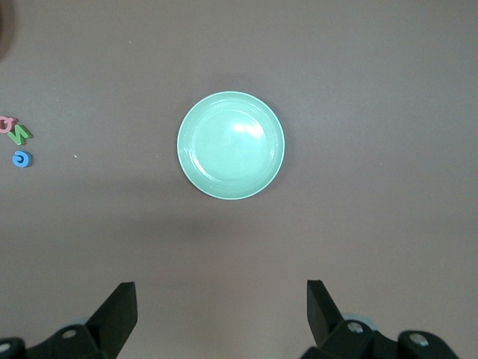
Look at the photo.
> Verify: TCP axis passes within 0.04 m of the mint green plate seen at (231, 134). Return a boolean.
false
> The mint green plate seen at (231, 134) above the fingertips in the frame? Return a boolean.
true
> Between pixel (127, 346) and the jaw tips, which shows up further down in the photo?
pixel (127, 346)
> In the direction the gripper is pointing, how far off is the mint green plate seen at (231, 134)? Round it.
0.40 m
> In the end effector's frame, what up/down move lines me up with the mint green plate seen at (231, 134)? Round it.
up 0.10 m
